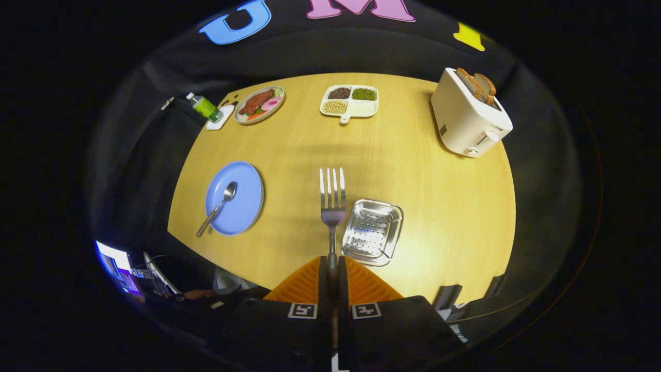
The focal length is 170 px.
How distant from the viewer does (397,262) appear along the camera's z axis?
28.3 cm

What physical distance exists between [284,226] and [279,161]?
181mm

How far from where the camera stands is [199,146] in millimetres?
499

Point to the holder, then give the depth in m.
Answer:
(373,232), 0.300 m

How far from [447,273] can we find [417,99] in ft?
1.68

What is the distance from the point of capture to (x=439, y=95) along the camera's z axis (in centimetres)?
28.5

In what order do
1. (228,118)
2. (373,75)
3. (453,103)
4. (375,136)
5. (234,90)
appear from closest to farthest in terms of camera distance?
(453,103) → (375,136) → (373,75) → (228,118) → (234,90)

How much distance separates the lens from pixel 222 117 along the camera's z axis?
1.677 feet

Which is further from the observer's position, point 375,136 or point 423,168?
point 375,136

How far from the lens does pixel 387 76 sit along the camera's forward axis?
16.84 inches

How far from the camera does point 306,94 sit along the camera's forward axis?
0.46 m

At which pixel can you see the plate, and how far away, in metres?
[242, 199], 0.376 metres

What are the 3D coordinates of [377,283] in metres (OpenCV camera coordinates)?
(0.028, 0.068, 0.093)

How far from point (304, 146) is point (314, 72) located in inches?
17.78

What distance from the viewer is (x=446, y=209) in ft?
0.94

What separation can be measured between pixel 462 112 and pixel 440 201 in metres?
0.21

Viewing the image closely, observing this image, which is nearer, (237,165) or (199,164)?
(237,165)

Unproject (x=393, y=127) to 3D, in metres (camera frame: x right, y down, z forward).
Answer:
(0.139, -0.178, 0.361)

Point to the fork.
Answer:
[332, 201]

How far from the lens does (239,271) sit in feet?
1.11
